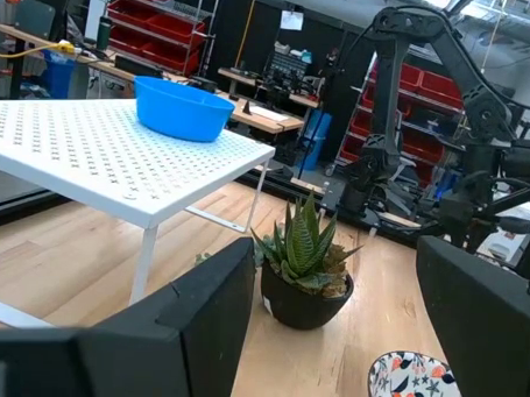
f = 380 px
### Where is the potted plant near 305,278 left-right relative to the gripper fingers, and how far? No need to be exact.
The horizontal offset in the image from the tool tip to the potted plant near 305,278 is 1 cm left.

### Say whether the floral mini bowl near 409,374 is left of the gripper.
nope

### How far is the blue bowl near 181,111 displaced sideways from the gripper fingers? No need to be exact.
The side-to-side move that centers the gripper on the blue bowl near 181,111 is 15 cm left.

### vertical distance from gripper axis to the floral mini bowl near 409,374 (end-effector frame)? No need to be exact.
From the hand camera's perspective, the floral mini bowl near 409,374 is offset from the gripper centerline by 20 cm down.

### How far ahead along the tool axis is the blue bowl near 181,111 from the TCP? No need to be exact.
Moving straight along its axis, the tool tip reaches the level of the blue bowl near 181,111 after 32 cm.

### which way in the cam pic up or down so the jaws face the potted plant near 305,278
The gripper, to aim squarely at the potted plant near 305,278, must move in the image down.

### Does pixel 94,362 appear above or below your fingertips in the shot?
In the shot, pixel 94,362 is below the fingertips.

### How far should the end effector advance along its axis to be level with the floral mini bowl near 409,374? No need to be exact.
Along the gripper's pointing direction, the floral mini bowl near 409,374 lies ahead of the fingertips by 15 cm.

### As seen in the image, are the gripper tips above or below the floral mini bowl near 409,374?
The gripper tips appear above the floral mini bowl near 409,374 in the image.

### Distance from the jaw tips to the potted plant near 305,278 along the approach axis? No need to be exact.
The along-axis distance from the fingertips to the potted plant near 305,278 works out to 21 cm.

